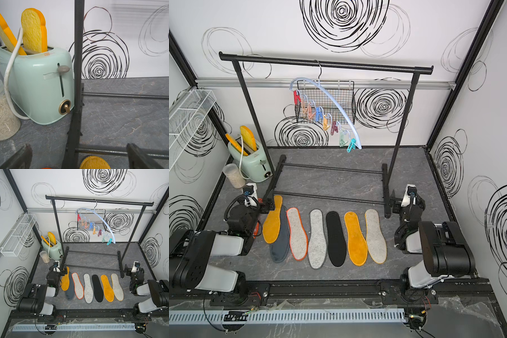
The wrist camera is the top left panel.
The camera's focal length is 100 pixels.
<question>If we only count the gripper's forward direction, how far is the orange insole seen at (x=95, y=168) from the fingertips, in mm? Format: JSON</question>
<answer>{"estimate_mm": 42}</answer>
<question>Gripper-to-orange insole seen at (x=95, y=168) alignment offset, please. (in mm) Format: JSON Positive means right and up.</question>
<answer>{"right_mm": 31, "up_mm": -115}</answer>
